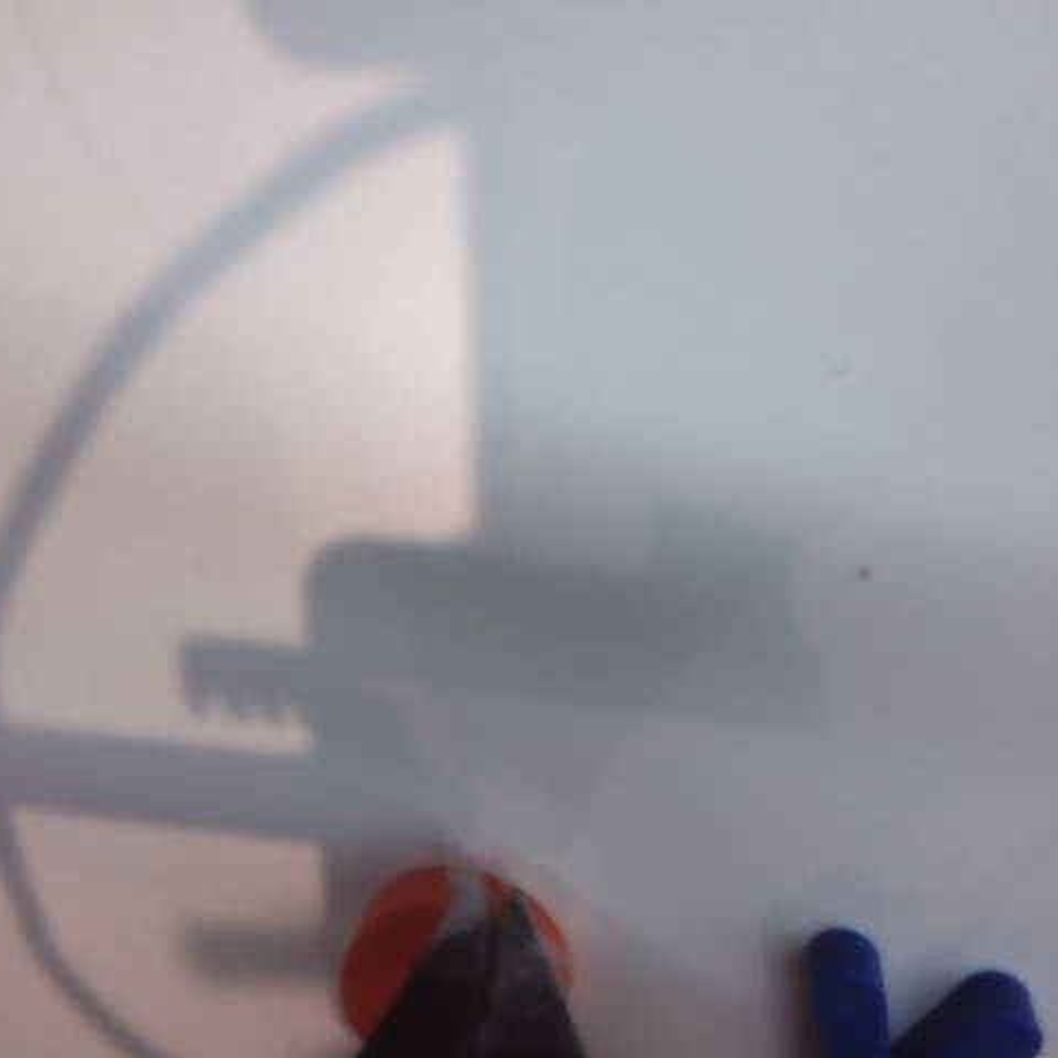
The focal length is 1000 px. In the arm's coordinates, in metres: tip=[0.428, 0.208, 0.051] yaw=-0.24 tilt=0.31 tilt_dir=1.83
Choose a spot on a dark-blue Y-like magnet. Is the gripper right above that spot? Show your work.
Dark-blue Y-like magnet: at (988, 1021)
Spot straight below the gripper: (516, 854)
Offset right in the picture ≈ 0.048 m
Offset up in the picture ≈ -0.011 m
Picture right, in the arm's axes = (cos(yaw), sin(yaw)) = (cos(-0.24), sin(-0.24)) = (0.971, -0.238)
Picture up, in the arm's axes = (-sin(yaw), cos(yaw)) = (0.238, 0.971)
Move = offset right * picture right + offset up * picture up = 0.048 * (0.971, -0.238) + (-0.011) * (0.238, 0.971) = (0.044, -0.022) m
New position = tip + move = (0.428, 0.208) + (0.044, -0.022) = (0.472, 0.186) m
Distance to move = sqrt(0.044^2 + (-0.022)^2) = 0.049 m
Lined up (within 0.02 m)? 0.049 >= 0.02, so no
